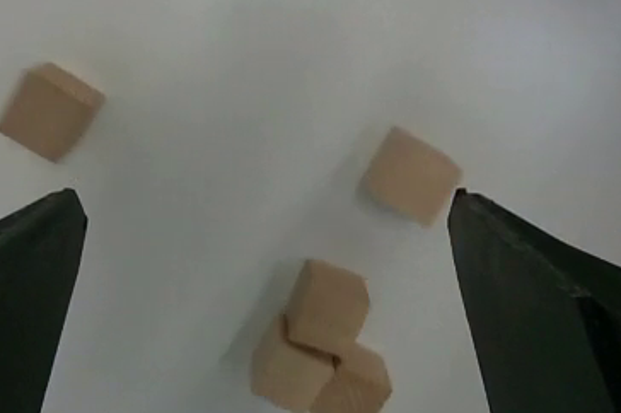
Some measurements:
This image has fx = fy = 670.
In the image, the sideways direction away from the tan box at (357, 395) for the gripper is left.
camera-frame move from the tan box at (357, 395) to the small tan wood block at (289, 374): 32 millimeters to the left, 12 millimeters up and 5 millimeters back
